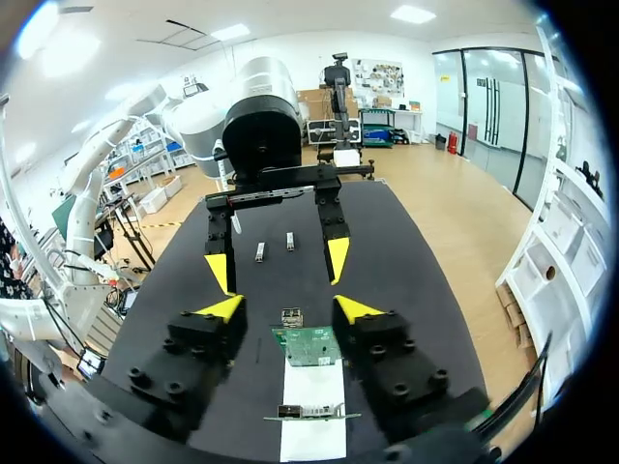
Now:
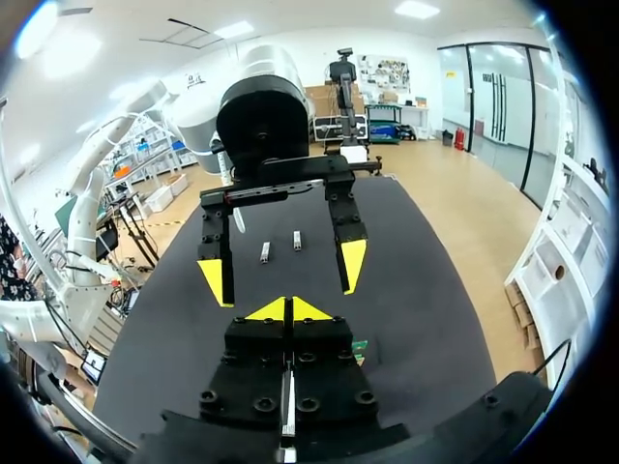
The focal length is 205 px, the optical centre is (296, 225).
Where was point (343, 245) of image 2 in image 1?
[330, 242]
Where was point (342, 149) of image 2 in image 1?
[335, 153]
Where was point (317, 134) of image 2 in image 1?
[311, 138]
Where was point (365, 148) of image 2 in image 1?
[357, 152]
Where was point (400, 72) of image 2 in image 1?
[395, 76]
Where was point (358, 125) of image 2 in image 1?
[351, 129]
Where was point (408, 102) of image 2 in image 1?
[402, 106]
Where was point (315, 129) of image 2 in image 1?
[309, 132]
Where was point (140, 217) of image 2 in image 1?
[135, 218]
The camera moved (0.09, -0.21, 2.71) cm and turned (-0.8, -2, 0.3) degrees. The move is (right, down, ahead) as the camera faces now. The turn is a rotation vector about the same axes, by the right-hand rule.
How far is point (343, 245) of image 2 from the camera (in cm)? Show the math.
In image 1: (330, 242)
Lens distortion: small
Without the rotation = (330, 242) rotated by (0.8, 2, -0.3) degrees = (337, 239)
Shift in x = 337 − 343 = -6 px, too small to triangulate
Depth by eye ≈ 13.7 cm
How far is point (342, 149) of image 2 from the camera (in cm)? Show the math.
In image 1: (335, 153)
Lens distortion: small
Without the rotation = (335, 153) rotated by (0.8, 2, -0.3) degrees = (342, 149)
Shift in x = 342 − 342 = 0 px, too small to triangulate
Depth by eye ≈ 214.5 cm
